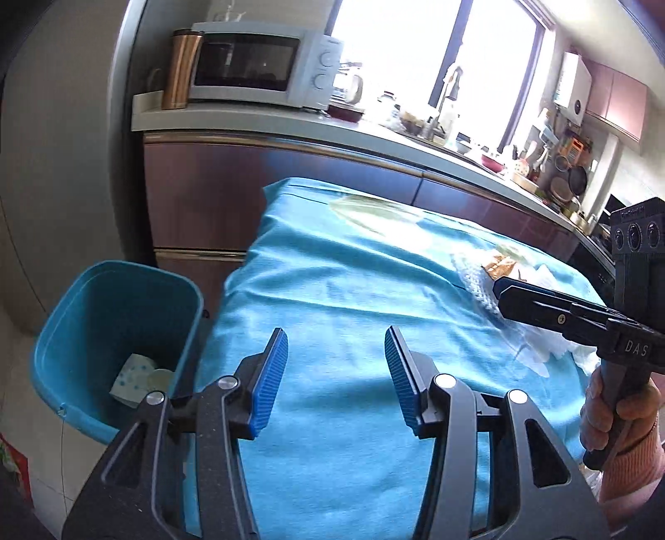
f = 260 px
the counter at column 291, row 125 observed depth: 18.7 inches
distance the microwave at column 262, row 62 to the counter at column 291, row 125: 10.2 inches
closest between the turquoise cloth at column 333, row 299 and the brown wrapper at column 501, row 266: The turquoise cloth
est. distance the brown wrapper at column 501, row 266 to the point at column 493, row 392: 7.2 inches
